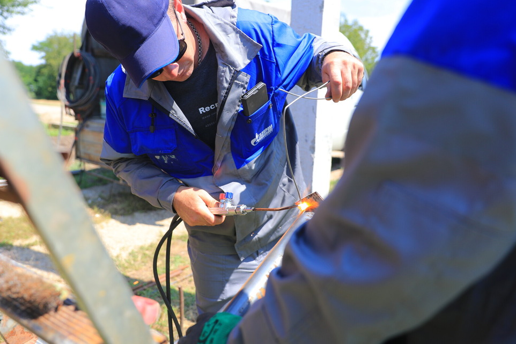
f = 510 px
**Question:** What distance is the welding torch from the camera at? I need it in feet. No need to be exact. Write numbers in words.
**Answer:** five feet

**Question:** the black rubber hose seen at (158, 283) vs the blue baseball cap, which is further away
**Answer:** the black rubber hose

